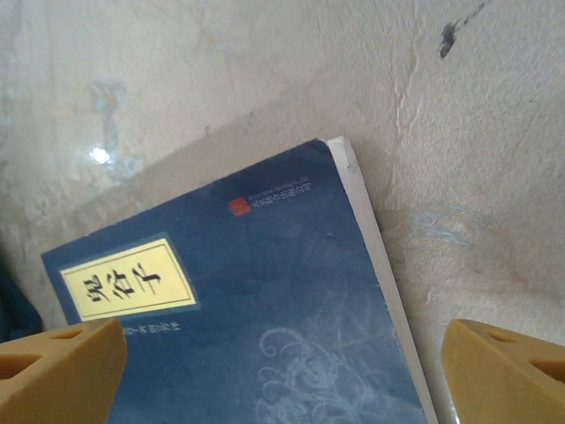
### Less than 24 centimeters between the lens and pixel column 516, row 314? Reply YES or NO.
YES

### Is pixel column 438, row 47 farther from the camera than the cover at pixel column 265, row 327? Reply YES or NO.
NO

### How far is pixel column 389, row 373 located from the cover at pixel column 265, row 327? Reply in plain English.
The direct distance between pixel column 389, row 373 and the cover at pixel column 265, row 327 works out to 4.4 centimeters.

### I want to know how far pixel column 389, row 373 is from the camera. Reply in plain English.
The camera's distance to pixel column 389, row 373 comes out to 10.7 centimeters.

